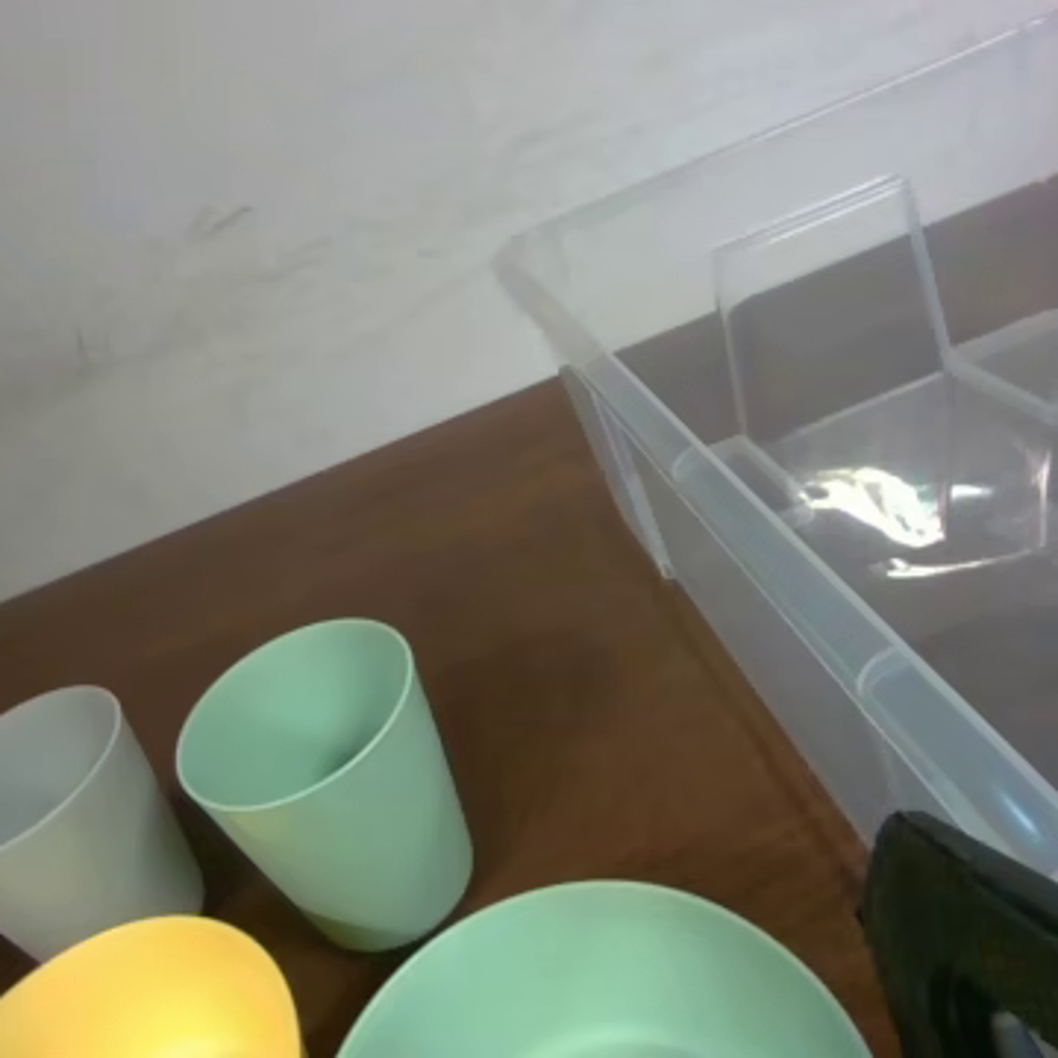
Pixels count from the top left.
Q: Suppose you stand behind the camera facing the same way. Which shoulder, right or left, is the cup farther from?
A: Right.
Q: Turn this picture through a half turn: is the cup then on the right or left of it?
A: Right.
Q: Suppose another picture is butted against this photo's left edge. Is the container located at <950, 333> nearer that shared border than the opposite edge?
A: No.
